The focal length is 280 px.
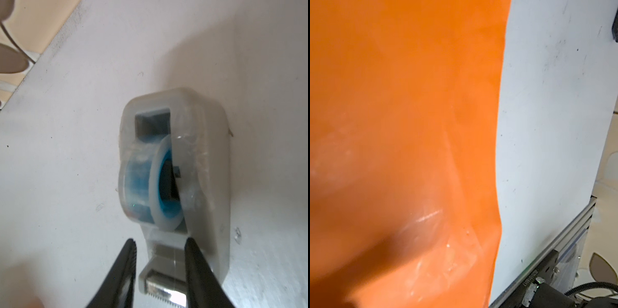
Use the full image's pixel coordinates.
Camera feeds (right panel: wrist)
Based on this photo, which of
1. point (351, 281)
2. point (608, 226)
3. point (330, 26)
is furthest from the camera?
point (608, 226)

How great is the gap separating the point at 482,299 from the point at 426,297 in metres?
0.058

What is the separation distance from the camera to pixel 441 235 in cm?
12.6

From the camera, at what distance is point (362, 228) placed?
91 mm

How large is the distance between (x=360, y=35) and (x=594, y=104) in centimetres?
46.9

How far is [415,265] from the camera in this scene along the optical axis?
0.385 feet

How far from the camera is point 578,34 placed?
346mm

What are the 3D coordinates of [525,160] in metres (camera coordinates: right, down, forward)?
(0.066, 0.007, 0.329)

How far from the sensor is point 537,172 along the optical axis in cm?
36.6

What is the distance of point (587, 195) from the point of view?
0.612 m

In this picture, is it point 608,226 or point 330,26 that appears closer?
point 330,26

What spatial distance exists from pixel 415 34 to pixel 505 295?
1.334 feet

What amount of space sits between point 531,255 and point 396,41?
439mm

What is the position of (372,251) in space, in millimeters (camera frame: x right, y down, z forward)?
(-34, 34, 98)

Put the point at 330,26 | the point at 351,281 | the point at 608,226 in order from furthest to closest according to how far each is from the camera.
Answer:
the point at 608,226 → the point at 351,281 → the point at 330,26

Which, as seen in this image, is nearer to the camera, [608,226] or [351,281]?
[351,281]

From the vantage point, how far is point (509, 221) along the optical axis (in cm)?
34.2

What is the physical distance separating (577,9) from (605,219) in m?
0.505

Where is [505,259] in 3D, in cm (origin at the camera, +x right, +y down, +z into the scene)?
(5.2, 12.9, 37.1)

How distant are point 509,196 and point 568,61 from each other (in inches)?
6.19

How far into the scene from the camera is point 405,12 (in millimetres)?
68

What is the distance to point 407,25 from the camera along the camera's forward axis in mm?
70
